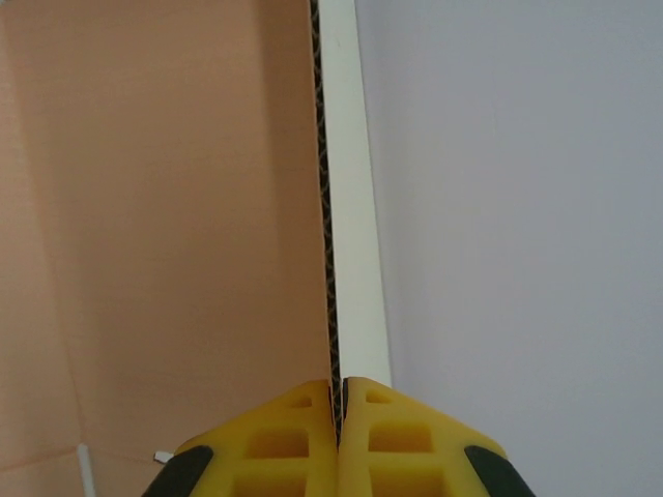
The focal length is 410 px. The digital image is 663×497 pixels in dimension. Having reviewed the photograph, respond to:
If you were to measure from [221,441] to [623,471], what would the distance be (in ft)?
1.576

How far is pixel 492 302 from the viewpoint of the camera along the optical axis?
1.388ft

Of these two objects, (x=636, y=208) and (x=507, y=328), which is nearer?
(x=636, y=208)

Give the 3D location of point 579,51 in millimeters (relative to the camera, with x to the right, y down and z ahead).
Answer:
(211, -169, 343)

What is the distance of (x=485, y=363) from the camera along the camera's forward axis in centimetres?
43.8

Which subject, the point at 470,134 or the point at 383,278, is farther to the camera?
the point at 383,278

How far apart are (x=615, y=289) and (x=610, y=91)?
175 mm

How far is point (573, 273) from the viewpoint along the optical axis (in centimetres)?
38.3

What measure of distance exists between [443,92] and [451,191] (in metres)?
0.099

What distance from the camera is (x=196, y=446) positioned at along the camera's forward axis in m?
0.064

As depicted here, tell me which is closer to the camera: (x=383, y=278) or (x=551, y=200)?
(x=551, y=200)

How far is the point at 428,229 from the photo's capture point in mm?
441

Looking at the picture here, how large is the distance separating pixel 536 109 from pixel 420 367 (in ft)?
0.981

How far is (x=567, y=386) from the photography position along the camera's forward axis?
40.4 cm

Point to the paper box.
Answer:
(176,207)

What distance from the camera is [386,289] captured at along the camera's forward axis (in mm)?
473

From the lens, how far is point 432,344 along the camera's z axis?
462 millimetres

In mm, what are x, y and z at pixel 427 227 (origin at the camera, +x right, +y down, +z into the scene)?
(102, -23, 441)
